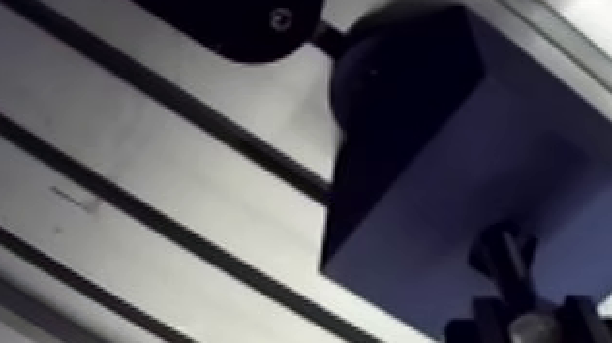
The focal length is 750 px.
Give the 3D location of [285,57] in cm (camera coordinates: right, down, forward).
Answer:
(-0.7, -3.8, 24.5)

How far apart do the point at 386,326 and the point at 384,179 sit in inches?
4.82

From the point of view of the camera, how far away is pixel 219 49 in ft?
0.800

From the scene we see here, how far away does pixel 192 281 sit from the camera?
0.999 feet

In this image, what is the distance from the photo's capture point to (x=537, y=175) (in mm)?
188

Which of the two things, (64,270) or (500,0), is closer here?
(500,0)

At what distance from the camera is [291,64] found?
0.256 metres

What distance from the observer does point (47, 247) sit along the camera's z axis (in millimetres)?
303

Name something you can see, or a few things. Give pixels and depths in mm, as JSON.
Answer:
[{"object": "blue block", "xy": [456, 154], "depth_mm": 187}]

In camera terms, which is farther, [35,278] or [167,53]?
[35,278]

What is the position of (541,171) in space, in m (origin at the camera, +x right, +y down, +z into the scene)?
(0.061, -0.001, 0.187)

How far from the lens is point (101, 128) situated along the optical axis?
275 millimetres

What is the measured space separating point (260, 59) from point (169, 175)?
0.210 ft

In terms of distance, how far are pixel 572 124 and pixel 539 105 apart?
15 millimetres

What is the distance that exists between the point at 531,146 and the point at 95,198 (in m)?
0.177

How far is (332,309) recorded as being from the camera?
303mm

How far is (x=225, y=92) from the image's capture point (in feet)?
0.863

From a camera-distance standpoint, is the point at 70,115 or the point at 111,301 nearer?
the point at 70,115
